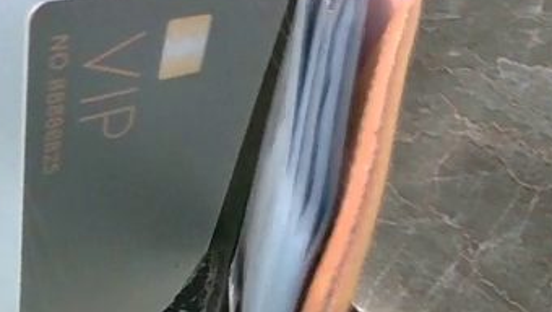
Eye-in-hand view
How far does the camera sit from the surface at (x=338, y=86)?
96 mm

How far does the camera sit from the dark grey credit card @ (x=122, y=160)?
115 mm

How far does the camera sit from the surface at (x=380, y=293)?
221 mm

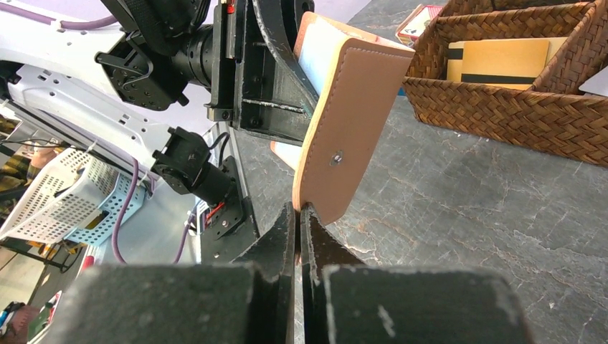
How far does the camera sit from the tan card @ (x=495, y=60)?
334 mm

How far does the camera sit from the surface at (x=533, y=157)?
285 mm

How far does the camera sit from the surface at (x=201, y=177)?
522 mm

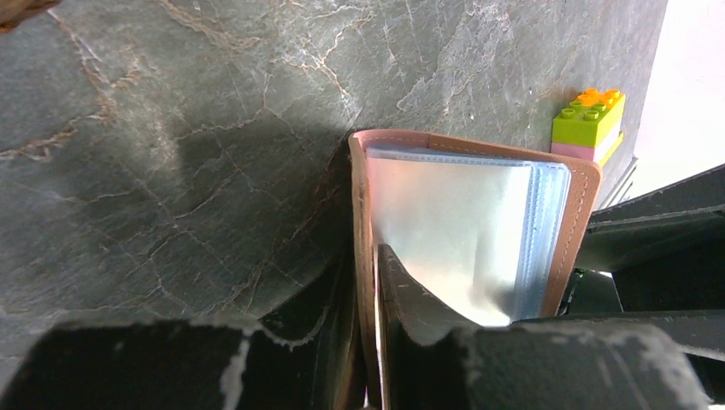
How far does the camera sit from the surface at (x=705, y=49)?
478 mm

How far does the camera sit from the surface at (x=289, y=95)?
115 mm

How far does the camera sit from the surface at (x=431, y=272)?
153 mm

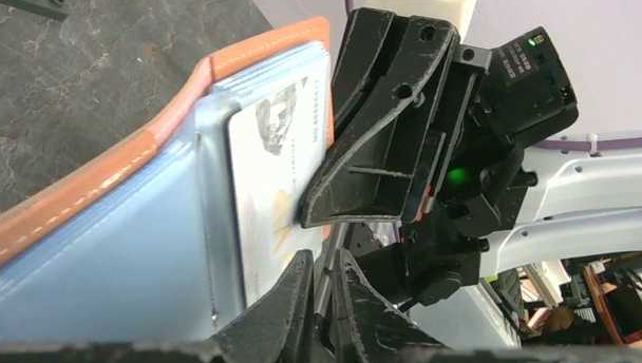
How far does the camera sit from the surface at (x=572, y=43)?
606 mm

How far does the camera sit from the white card @ (x=274, y=179)?
152 mm

How far does the camera sit from the card holder @ (x=115, y=253)?
95 mm

